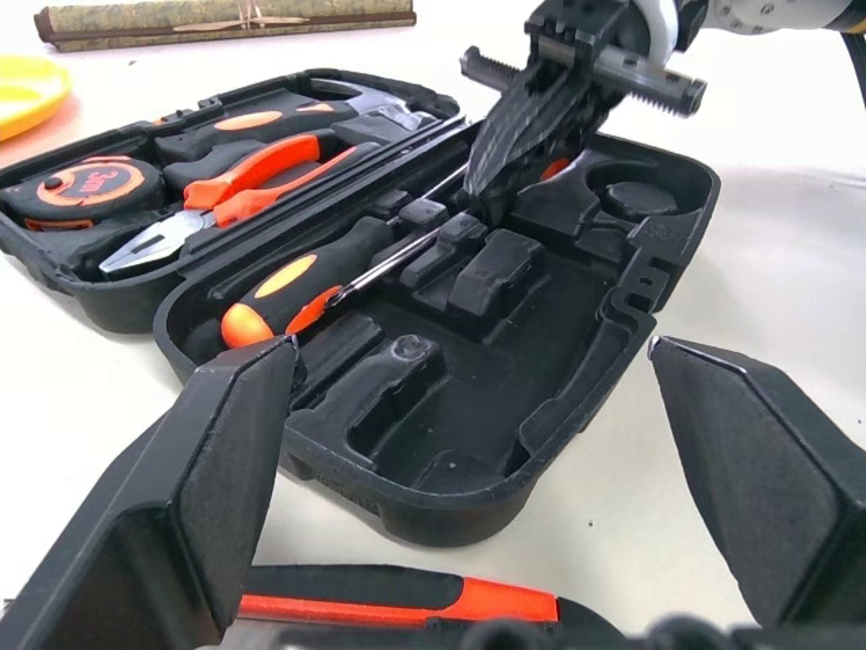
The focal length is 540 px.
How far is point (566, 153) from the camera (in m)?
0.257
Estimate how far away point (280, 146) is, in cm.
27.4
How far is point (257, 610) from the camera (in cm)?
11.9
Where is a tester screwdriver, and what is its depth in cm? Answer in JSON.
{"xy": [284, 304], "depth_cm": 18.9}
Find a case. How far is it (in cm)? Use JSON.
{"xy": [447, 386], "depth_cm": 18.2}
